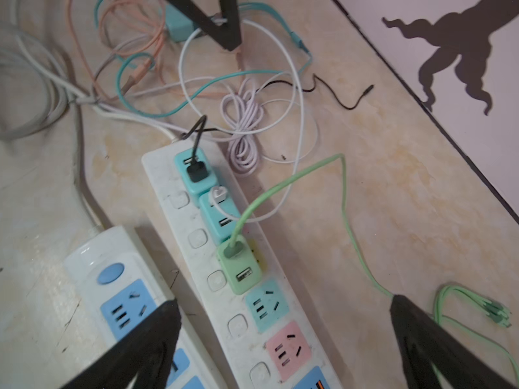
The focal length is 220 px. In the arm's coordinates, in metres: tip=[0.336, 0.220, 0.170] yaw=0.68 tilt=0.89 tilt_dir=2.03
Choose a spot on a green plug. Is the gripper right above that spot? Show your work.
Green plug: pixel (241, 269)
Spot straight below the gripper: (248, 294)
Gap right in the image ≈ -0.011 m
Gap up in the image ≈ 0.019 m
Image right, in the arm's axes = (cos(yaw), sin(yaw)) = (cos(0.68), sin(0.68)) = (0.778, 0.629)
Image up, in the arm's axes = (-sin(yaw), cos(yaw)) = (-0.629, 0.778)
Move = gap right × image right + gap up × image up = -0.011 × (0.778, 0.629) + 0.019 × (-0.629, 0.778) = (-0.021, 0.008) m
Goal = tip + move = (0.336, 0.220) + (-0.021, 0.008) = (0.315, 0.228) m
Distance to move = √((-0.021)² + 0.008²) = 0.022 m
Lined up (within 0.02 m)? 0.022 ≥ 0.02, so no
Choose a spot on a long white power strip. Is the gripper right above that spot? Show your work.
Long white power strip: pixel (198, 259)
Spot straight below the gripper: (248, 294)
Gap right in the image ≈ -0.049 m
Gap up in the image ≈ 0.029 m
Image right, in the arm's axes = (cos(yaw), sin(yaw)) = (cos(0.68), sin(0.68)) = (0.778, 0.629)
Image up, in the arm's axes = (-sin(yaw), cos(yaw)) = (-0.629, 0.778)
Move = gap right × image right + gap up × image up = -0.049 × (0.778, 0.629) + 0.029 × (-0.629, 0.778) = (-0.056, -0.008) m
Goal = tip + move = (0.336, 0.220) + (-0.056, -0.008) = (0.280, 0.212) m
Distance to move = √((-0.056)² + (-0.008)²) = 0.057 m
Lined up (within 0.02 m)? 0.057 ≥ 0.02, so no
